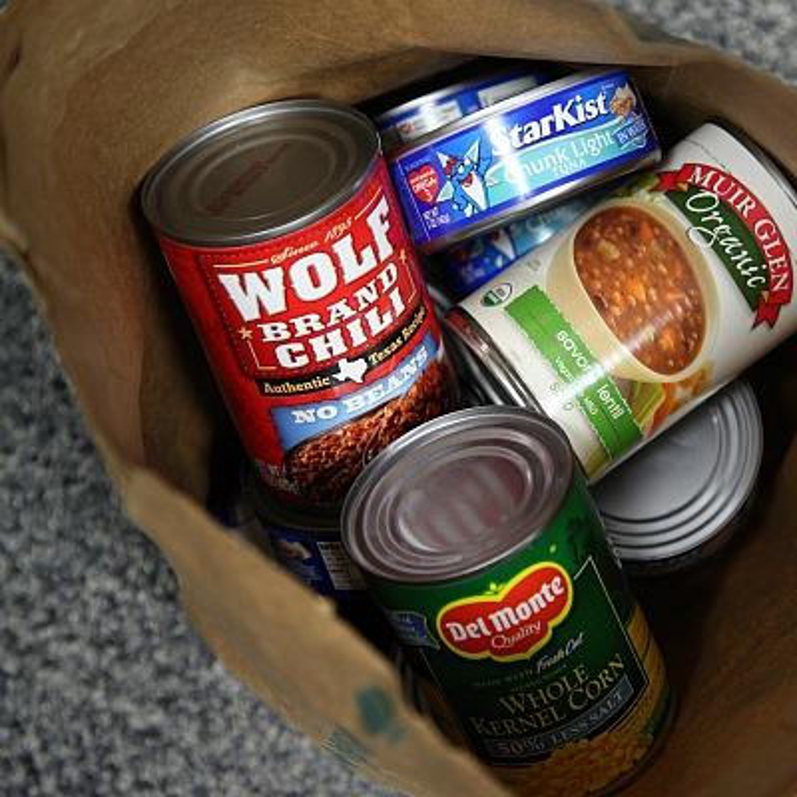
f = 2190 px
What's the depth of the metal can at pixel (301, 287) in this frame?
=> 0.652 m
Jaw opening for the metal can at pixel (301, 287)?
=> 0.070 m
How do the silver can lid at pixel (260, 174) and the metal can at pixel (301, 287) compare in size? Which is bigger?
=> the metal can
